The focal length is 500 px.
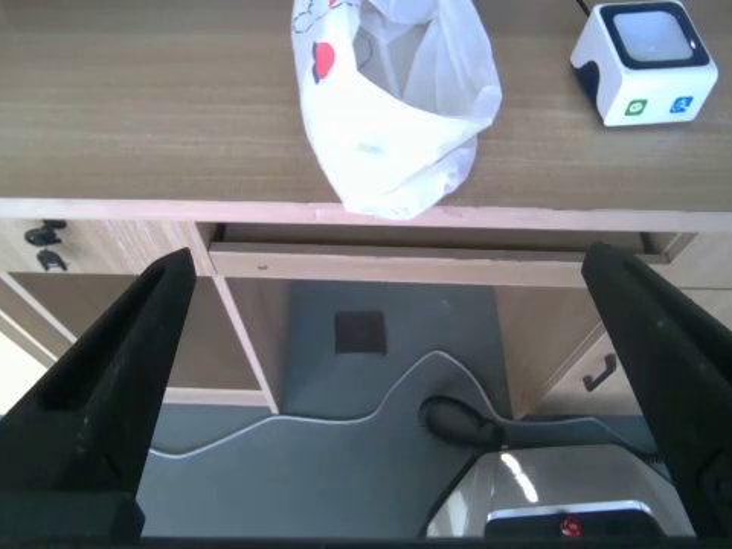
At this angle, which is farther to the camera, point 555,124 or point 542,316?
point 542,316

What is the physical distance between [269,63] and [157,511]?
2.683 feet

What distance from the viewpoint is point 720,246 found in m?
0.514

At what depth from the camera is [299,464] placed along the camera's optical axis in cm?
96.4

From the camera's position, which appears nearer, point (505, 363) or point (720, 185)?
point (720, 185)

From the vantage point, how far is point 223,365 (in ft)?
3.121

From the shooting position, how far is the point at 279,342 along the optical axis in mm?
993

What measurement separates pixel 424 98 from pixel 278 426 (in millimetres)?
730

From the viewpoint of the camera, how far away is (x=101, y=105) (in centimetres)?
49.9

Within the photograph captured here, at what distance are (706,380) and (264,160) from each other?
0.422 m

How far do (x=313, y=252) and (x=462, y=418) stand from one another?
632mm

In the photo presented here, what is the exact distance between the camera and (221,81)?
0.526 meters

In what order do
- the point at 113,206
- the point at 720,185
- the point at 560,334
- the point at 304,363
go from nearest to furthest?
the point at 113,206 < the point at 720,185 < the point at 560,334 < the point at 304,363

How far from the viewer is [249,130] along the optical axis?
0.485 metres

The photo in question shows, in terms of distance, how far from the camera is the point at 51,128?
47.9 cm

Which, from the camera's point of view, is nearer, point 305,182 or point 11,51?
point 305,182

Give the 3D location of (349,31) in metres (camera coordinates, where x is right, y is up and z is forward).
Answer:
(-0.012, 0.170, 0.356)

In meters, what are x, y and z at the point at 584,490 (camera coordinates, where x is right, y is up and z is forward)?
(0.354, -0.352, 0.831)

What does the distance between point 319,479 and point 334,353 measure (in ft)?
0.861

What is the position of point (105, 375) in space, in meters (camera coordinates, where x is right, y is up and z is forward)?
(-0.045, -0.018, 0.085)

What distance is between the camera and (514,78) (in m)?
0.547

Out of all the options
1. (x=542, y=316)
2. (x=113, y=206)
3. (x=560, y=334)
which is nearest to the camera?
(x=113, y=206)

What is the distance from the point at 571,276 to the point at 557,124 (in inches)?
6.34
